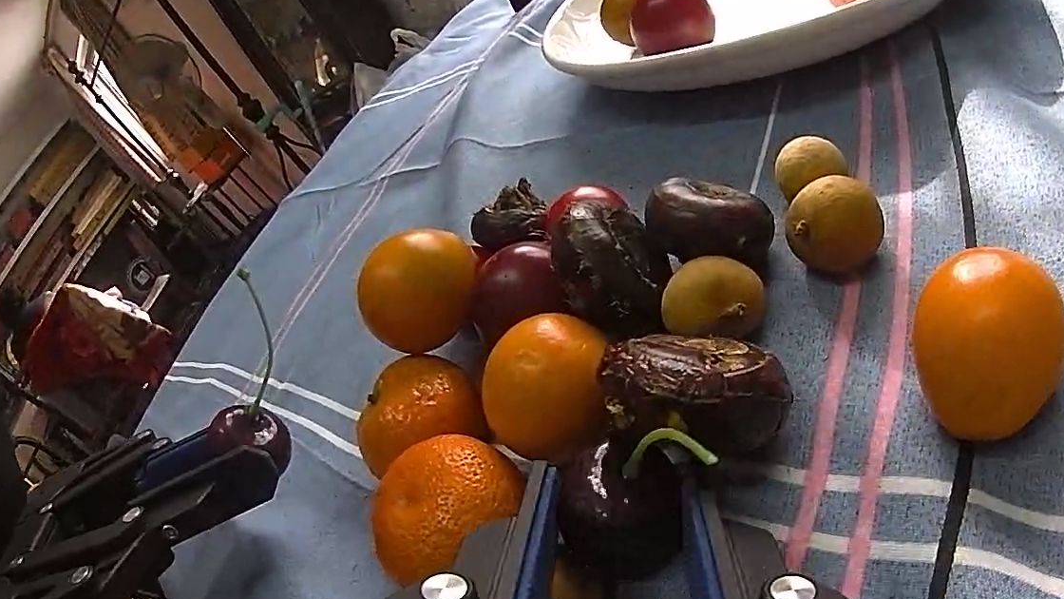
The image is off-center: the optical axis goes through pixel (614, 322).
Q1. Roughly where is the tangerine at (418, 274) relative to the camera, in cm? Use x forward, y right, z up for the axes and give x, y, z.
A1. (16.5, -6.0, 1.7)

